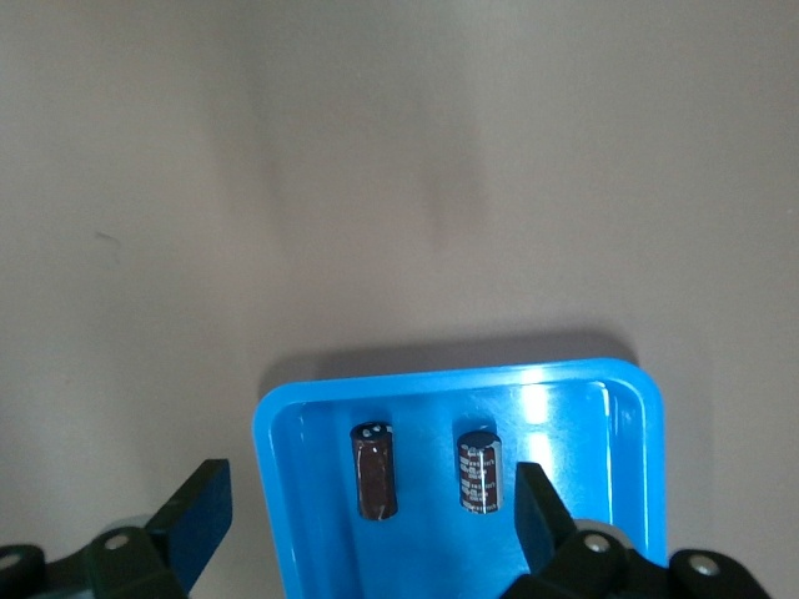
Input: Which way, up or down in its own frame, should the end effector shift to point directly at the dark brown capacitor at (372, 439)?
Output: Down
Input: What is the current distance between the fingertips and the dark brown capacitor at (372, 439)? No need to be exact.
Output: Roughly 0.16m
